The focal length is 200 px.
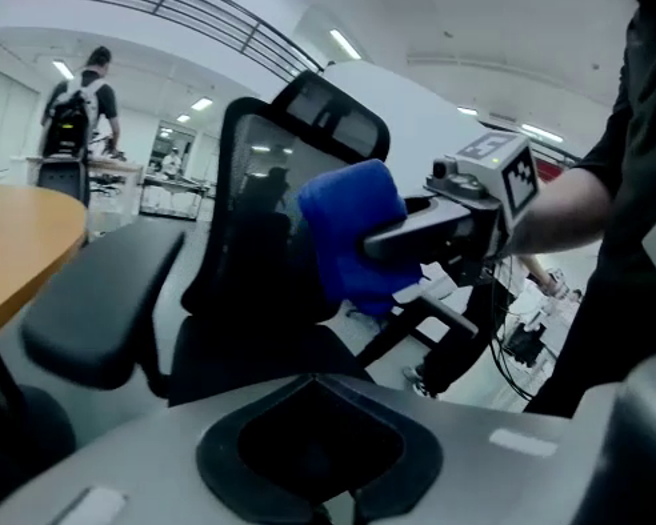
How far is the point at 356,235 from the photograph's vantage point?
0.581 feet

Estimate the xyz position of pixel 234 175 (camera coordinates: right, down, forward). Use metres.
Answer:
(-0.216, -0.208, 0.426)

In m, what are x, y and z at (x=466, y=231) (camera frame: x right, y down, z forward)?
(0.130, -0.031, 0.172)

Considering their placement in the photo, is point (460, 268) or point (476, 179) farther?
point (460, 268)

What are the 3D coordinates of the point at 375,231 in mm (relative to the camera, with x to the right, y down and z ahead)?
(42, -28, 178)

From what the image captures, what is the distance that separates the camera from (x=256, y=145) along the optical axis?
1.450ft

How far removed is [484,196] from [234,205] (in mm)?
465

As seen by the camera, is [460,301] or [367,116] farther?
[460,301]

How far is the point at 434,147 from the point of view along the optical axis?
2.079m

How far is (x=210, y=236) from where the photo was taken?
0.427 m

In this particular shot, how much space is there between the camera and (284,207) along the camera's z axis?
0.506 m

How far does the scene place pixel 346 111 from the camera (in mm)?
496

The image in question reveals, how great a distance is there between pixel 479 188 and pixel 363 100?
11.310 feet

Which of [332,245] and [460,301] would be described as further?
[460,301]

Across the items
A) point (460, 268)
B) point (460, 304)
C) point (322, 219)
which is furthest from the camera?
point (460, 304)

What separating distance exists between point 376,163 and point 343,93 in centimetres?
49.1

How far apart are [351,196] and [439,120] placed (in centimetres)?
282.0

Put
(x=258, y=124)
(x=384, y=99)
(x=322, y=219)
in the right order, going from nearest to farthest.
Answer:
1. (x=322, y=219)
2. (x=258, y=124)
3. (x=384, y=99)

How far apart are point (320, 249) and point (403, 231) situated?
77 millimetres

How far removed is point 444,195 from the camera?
19.8 centimetres

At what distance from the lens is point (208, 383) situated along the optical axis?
30.9 cm

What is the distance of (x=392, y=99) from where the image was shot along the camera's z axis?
235.3 cm

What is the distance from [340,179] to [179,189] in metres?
3.546
